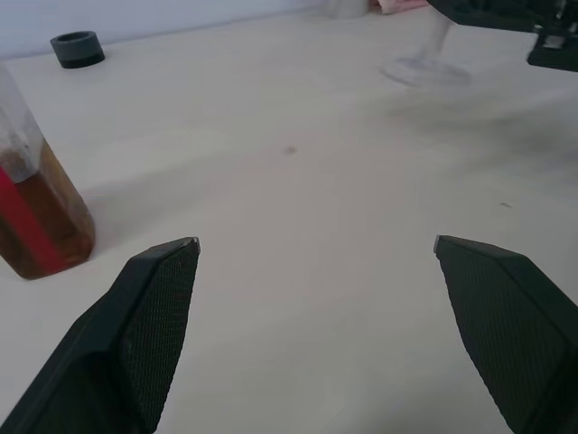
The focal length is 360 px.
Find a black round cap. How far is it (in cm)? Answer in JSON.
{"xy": [77, 49], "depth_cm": 50.5}
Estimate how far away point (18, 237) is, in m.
0.19
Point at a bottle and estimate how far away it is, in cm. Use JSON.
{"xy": [47, 226], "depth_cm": 19.6}
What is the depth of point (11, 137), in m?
0.17
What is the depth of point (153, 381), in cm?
6.9
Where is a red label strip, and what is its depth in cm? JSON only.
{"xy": [16, 212], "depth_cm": 18.5}
